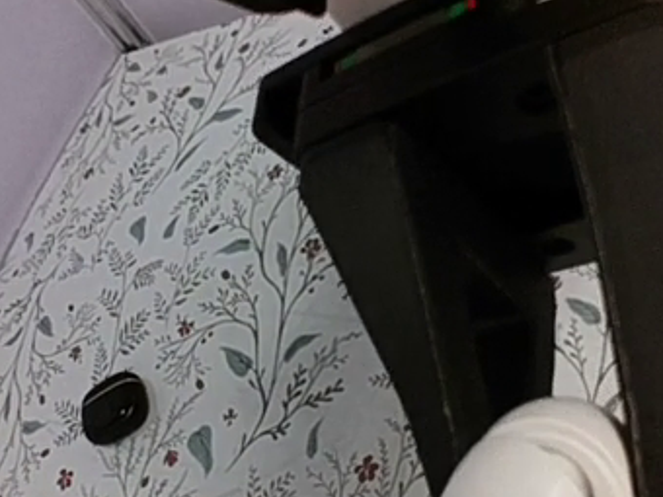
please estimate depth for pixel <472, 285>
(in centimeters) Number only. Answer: 11.9
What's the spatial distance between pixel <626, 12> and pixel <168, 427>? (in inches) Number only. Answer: 15.5
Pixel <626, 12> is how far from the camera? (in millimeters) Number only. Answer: 84
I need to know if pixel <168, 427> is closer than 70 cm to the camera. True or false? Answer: true
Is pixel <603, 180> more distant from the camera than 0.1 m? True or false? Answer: false
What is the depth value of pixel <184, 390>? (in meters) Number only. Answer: 0.428
